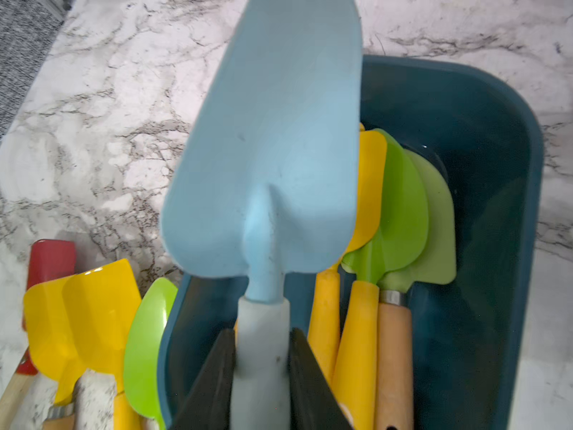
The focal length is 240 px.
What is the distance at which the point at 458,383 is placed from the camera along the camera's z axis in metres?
0.143

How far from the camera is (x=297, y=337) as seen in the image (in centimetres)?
8.8

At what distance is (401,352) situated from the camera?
0.512 ft

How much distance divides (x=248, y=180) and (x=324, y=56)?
0.045 meters

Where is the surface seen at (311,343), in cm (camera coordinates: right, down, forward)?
(1.5, 7.9, 16.5)

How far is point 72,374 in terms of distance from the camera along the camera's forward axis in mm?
203

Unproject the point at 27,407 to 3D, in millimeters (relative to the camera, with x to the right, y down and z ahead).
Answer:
(-249, 173, 209)

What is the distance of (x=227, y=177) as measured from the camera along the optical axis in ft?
0.256

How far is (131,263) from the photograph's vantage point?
229 millimetres

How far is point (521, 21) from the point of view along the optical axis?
22.9 centimetres

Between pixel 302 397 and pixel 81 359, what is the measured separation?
0.236 meters

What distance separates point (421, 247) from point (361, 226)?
0.125ft

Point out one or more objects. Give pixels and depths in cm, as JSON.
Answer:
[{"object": "light blue shovel", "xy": [271, 149], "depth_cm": 8.1}, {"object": "storage box", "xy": [482, 129], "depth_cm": 16.4}]

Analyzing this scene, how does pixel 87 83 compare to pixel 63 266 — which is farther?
pixel 87 83

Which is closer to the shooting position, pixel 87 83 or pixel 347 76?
pixel 347 76

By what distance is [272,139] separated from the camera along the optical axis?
0.080 meters

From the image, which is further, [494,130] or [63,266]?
[63,266]

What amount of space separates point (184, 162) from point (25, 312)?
0.273 m
